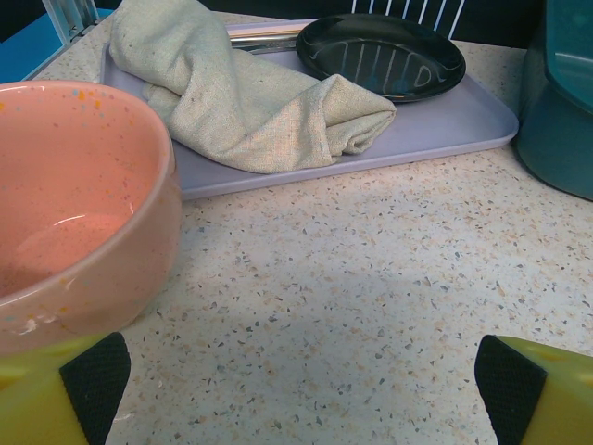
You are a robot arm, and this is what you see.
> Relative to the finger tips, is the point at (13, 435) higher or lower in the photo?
In the photo, the point at (13, 435) appears lower than the finger tips.
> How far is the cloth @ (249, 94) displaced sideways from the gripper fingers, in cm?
Relative to the jaws, the side-to-side position of the cloth @ (249, 94) is 4.0 centimeters to the left.
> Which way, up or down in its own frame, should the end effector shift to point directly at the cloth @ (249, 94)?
For pointing at the cloth @ (249, 94), the required vertical shift in the end effector's frame is up.
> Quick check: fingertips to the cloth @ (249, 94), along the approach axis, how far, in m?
Along the gripper's pointing direction, the cloth @ (249, 94) lies ahead of the fingertips by 0.210 meters.
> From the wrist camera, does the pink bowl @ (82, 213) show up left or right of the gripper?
The pink bowl @ (82, 213) is positioned to the gripper's left.
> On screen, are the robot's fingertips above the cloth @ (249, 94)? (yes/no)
No.
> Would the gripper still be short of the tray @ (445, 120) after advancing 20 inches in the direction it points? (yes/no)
no
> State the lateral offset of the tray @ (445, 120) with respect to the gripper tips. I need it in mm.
The arm's lateral step to align the jaws with the tray @ (445, 120) is 114 millimeters to the right.
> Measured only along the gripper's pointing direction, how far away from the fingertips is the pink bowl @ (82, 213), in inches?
Along where the gripper points, the separation between its tips and the pink bowl @ (82, 213) is 4.2 inches.
